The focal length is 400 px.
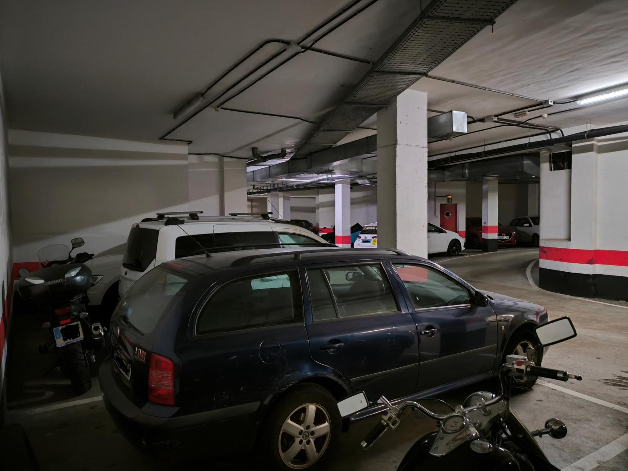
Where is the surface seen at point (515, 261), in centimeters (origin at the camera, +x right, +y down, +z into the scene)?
(684, 88, 1345)

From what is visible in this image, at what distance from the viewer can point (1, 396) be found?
315cm

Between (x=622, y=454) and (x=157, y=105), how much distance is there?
7.20m

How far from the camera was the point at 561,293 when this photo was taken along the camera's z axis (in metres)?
8.59

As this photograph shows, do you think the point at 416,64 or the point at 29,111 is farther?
the point at 29,111

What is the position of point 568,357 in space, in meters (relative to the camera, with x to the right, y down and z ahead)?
(3.06, 1.47, 4.75)

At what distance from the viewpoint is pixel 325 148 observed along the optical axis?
1144 centimetres

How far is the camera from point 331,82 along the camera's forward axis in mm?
5660

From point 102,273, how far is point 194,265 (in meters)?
4.40

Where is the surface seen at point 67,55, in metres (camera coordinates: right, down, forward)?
(-2.78, -2.03, 4.46)

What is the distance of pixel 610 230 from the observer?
7.91 metres

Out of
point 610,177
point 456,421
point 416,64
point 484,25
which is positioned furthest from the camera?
point 610,177

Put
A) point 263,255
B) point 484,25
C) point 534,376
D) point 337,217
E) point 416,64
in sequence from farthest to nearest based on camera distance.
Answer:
point 337,217
point 416,64
point 484,25
point 263,255
point 534,376

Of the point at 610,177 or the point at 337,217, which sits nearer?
the point at 610,177

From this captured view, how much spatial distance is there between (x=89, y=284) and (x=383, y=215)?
4218mm

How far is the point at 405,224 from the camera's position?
20.1 ft

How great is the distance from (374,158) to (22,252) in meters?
9.62

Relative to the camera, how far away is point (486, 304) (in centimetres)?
341

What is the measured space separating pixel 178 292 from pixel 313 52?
334 cm

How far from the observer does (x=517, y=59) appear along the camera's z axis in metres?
5.02

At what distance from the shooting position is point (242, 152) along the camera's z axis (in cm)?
1177

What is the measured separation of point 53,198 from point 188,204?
298 centimetres

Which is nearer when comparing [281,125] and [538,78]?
[538,78]
